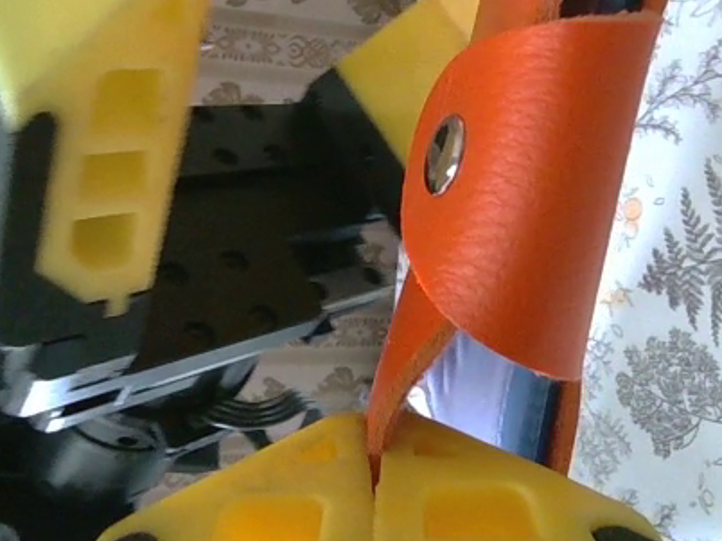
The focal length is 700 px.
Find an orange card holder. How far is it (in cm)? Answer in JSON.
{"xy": [505, 245], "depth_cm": 7.0}
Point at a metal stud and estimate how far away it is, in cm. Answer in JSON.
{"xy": [444, 155], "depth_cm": 7.9}
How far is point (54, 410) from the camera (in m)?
0.13
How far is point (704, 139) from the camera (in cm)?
30.1
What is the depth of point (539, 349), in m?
0.07
